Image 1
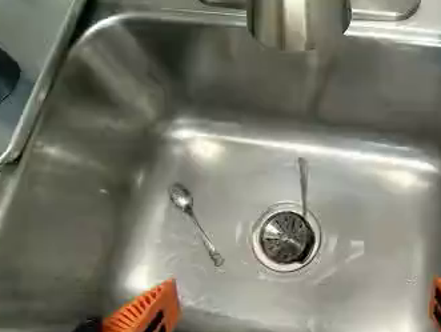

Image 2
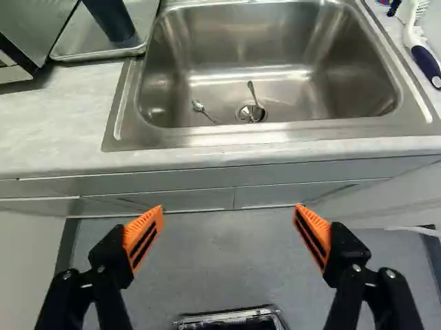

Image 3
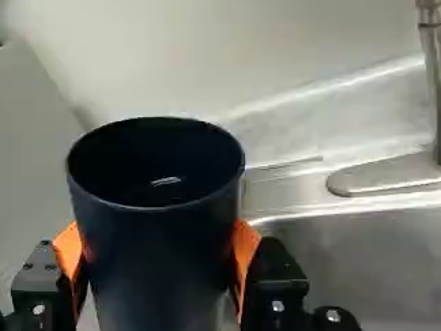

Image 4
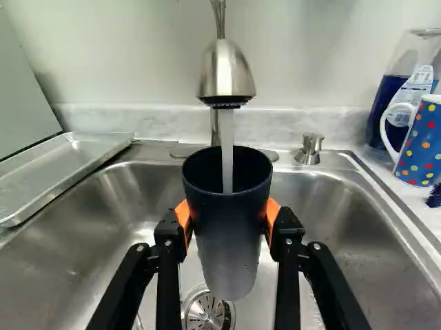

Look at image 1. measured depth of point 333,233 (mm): 479
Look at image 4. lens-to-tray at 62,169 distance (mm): 406
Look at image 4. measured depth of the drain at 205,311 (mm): 322
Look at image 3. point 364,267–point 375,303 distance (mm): 56
